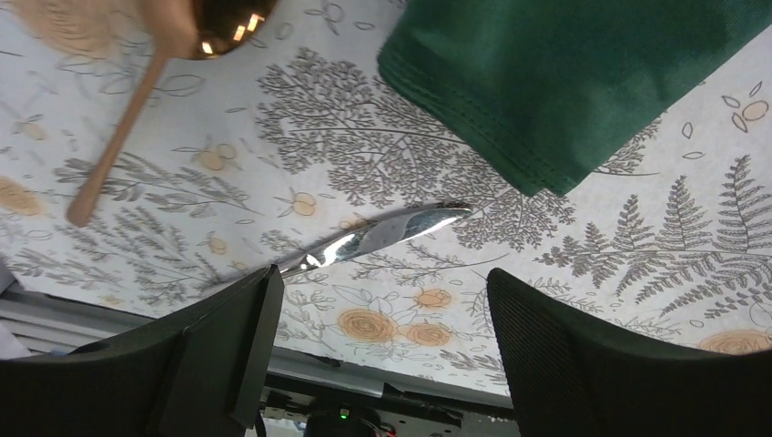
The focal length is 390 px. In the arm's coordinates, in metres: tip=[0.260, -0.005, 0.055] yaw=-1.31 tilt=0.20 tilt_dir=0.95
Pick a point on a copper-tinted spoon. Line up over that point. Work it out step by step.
Copper-tinted spoon: at (197, 27)
Spot straight below the gripper: (395, 200)
Gap right in the picture ≈ -0.066 m
Gap up in the picture ≈ 0.076 m
Picture right, in the arm's axes = (cos(yaw), sin(yaw)) = (cos(-1.31), sin(-1.31)) = (0.258, -0.966)
Picture up, in the arm's axes = (-sin(yaw), cos(yaw)) = (0.966, 0.258)
Move = gap right · picture right + gap up · picture up = -0.066 · (0.258, -0.966) + 0.076 · (0.966, 0.258) = (0.056, 0.083) m
Goal = tip + move = (0.260, -0.005) + (0.056, 0.083) = (0.316, 0.078) m
Length of the move = √(0.056² + 0.083²) = 0.100 m
Lined up before the move (within 0.02 m)? 0.100 ≥ 0.02, so no
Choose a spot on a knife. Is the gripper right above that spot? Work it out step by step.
Knife: at (413, 223)
Spot straight below the gripper: (395, 200)
Gap right in the picture ≈ 0.009 m
Gap up in the picture ≈ -0.013 m
Picture right, in the arm's axes = (cos(yaw), sin(yaw)) = (cos(-1.31), sin(-1.31)) = (0.258, -0.966)
Picture up, in the arm's axes = (-sin(yaw), cos(yaw)) = (0.966, 0.258)
Move = gap right · picture right + gap up · picture up = 0.009 · (0.258, -0.966) + (-0.013) · (0.966, 0.258) = (-0.010, -0.012) m
Goal = tip + move = (0.260, -0.005) + (-0.010, -0.012) = (0.250, -0.017) m
Length of the move = √((-0.010)² + (-0.012)²) = 0.016 m
Lined up (within 0.02 m)? 0.016 < 0.02, so yes
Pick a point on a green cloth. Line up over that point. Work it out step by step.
Green cloth: at (545, 76)
Spot straight below the gripper: (395, 200)
Gap right in the picture ≈ 0.047 m
Gap up in the picture ≈ 0.068 m
Picture right, in the arm's axes = (cos(yaw), sin(yaw)) = (cos(-1.31), sin(-1.31)) = (0.258, -0.966)
Picture up, in the arm's axes = (-sin(yaw), cos(yaw)) = (0.966, 0.258)
Move = gap right · picture right + gap up · picture up = 0.047 · (0.258, -0.966) + 0.068 · (0.966, 0.258) = (0.078, -0.028) m
Goal = tip + move = (0.260, -0.005) + (0.078, -0.028) = (0.338, -0.033) m
Length of the move = √(0.078² + (-0.028)²) = 0.083 m
Lined up before the move (within 0.02 m)? 0.083 ≥ 0.02, so no
